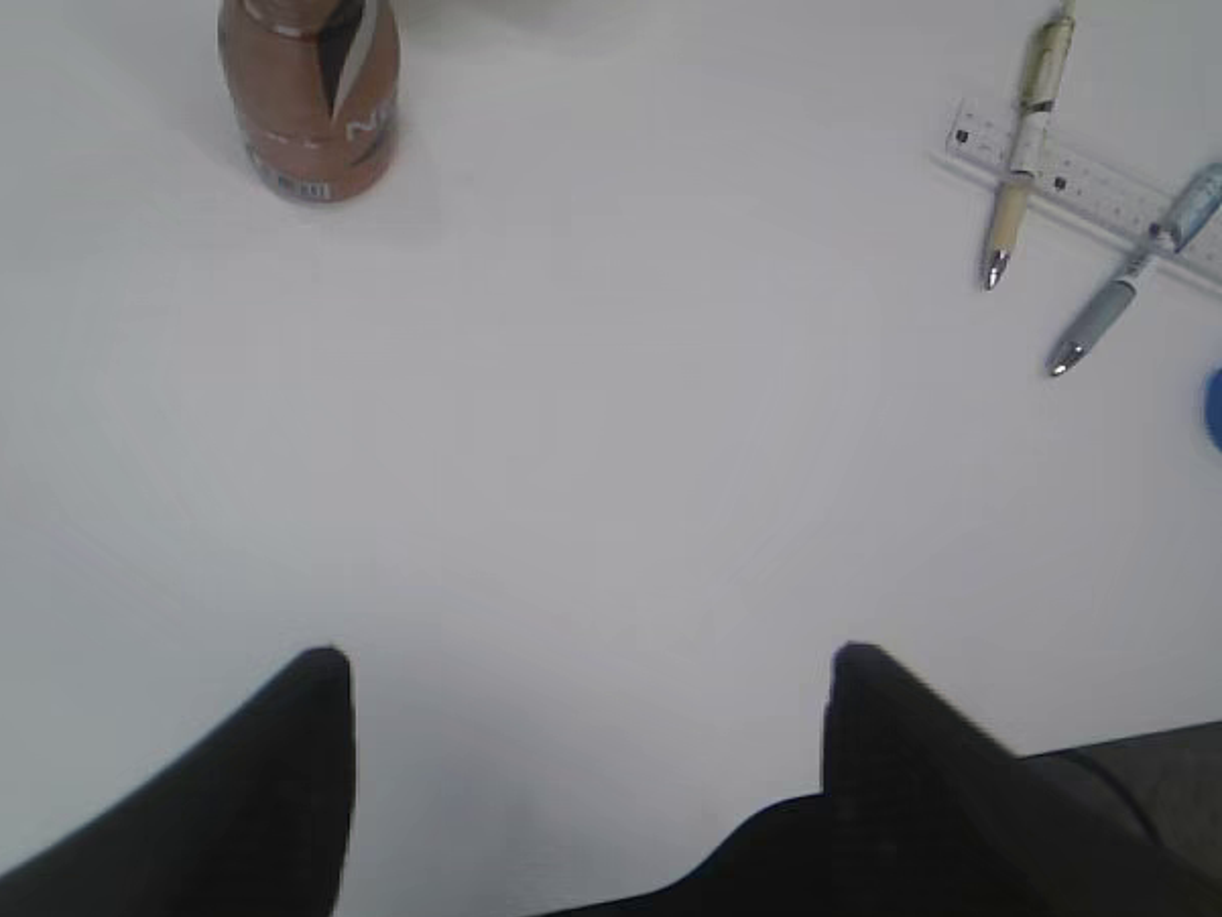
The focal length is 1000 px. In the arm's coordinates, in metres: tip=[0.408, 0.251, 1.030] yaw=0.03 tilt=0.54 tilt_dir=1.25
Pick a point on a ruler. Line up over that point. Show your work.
Ruler: pixel (1084, 192)
Where the gripper would land: (440, 628)
Error right in the image ~ 0.293 m
Error up in the image ~ 0.199 m
Image right, in the arm's axes = (cos(yaw), sin(yaw)) = (cos(0.03), sin(0.03)) = (1.000, 0.030)
Image up, in the arm's axes = (-sin(yaw), cos(yaw)) = (-0.030, 1.000)
Move = error right * image right + error up * image up = 0.293 * (1.000, 0.030) + 0.199 * (-0.030, 1.000) = (0.287, 0.208) m
Target = tip + move = (0.408, 0.251) + (0.287, 0.208) = (0.695, 0.459) m
Length of the move = sqrt(0.287**2 + 0.208**2) = 0.354 m
Lined up already (within 0.02 m)? 0.354 >= 0.02, so no
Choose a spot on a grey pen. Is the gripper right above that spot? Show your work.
Grey pen: pixel (1096, 316)
Where the gripper would land: (440, 628)
Error right in the image ~ 0.292 m
Error up in the image ~ 0.138 m
Image right, in the arm's axes = (cos(yaw), sin(yaw)) = (cos(0.03), sin(0.03)) = (1.000, 0.030)
Image up, in the arm's axes = (-sin(yaw), cos(yaw)) = (-0.030, 1.000)
Move = error right * image right + error up * image up = 0.292 * (1.000, 0.030) + 0.138 * (-0.030, 1.000) = (0.288, 0.147) m
Target = tip + move = (0.408, 0.251) + (0.288, 0.147) = (0.696, 0.398) m
Length of the move = sqrt(0.288**2 + 0.147**2) = 0.323 m
Lined up (within 0.02 m)? 0.323 >= 0.02, so no
